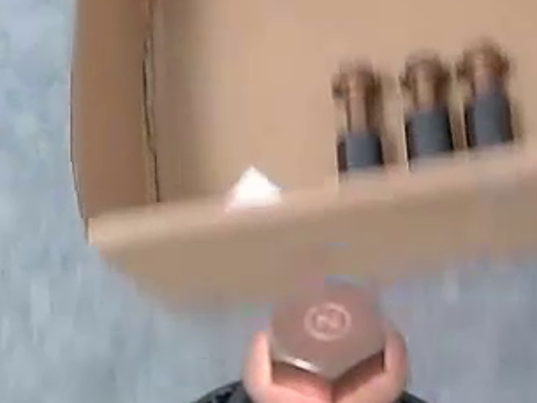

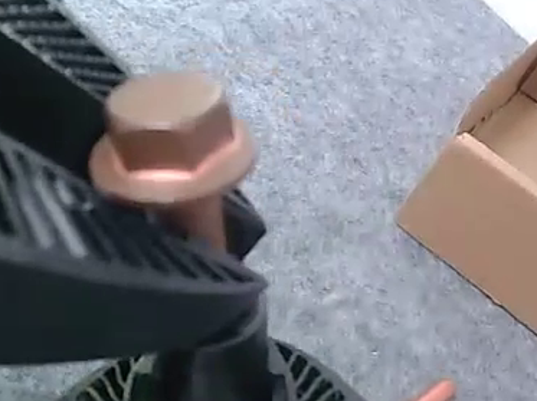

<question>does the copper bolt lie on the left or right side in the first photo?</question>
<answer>Right.</answer>
